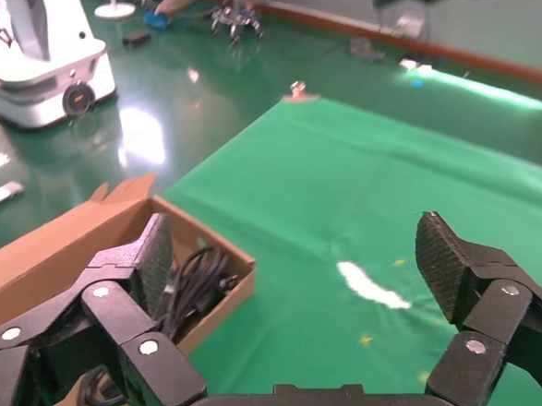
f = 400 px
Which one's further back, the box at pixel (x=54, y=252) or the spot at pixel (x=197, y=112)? the spot at pixel (x=197, y=112)
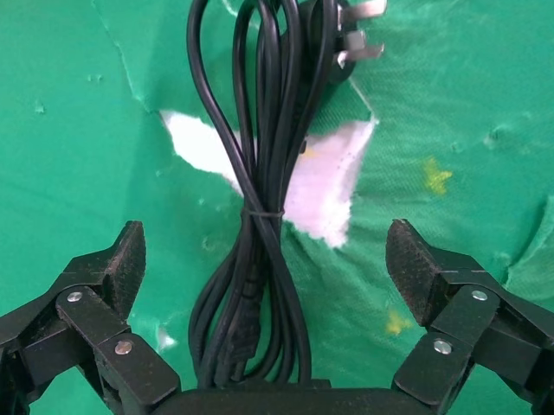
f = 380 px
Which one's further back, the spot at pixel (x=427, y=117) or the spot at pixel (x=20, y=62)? the spot at pixel (x=20, y=62)
